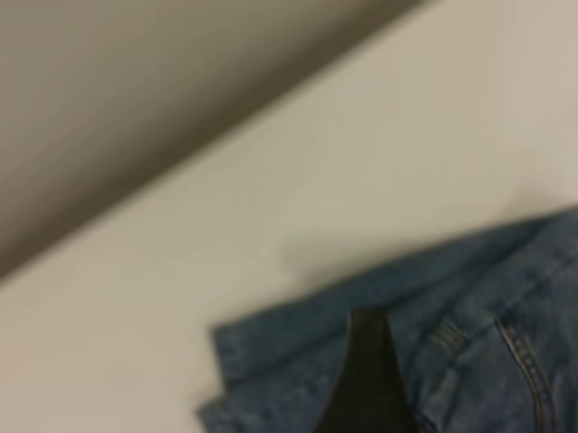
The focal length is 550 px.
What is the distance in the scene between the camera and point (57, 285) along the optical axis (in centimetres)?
39.7

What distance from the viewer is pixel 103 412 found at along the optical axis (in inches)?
15.04

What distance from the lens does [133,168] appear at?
1.397ft

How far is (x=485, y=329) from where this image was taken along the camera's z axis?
36.6 cm

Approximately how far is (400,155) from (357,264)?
3.32 inches

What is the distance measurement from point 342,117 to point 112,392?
9.92 inches

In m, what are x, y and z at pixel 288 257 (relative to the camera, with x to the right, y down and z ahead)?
(-0.004, 0.024, 0.389)

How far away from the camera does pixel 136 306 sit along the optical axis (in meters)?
0.391

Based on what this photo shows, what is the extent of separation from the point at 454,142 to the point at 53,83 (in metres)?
0.280

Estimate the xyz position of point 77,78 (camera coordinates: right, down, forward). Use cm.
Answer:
(-15.0, -10.0, 38.5)

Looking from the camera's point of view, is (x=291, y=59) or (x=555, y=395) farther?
(x=291, y=59)

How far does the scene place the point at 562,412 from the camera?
1.141 feet

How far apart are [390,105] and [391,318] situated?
0.499 feet

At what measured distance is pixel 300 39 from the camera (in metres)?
0.431

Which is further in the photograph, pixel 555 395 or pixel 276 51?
pixel 276 51

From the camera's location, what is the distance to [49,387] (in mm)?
387

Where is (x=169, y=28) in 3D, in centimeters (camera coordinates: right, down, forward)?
(-8.5, -13.3, 37.9)

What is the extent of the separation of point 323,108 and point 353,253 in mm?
109

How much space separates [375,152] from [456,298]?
0.116m

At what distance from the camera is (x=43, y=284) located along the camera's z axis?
39.8 cm
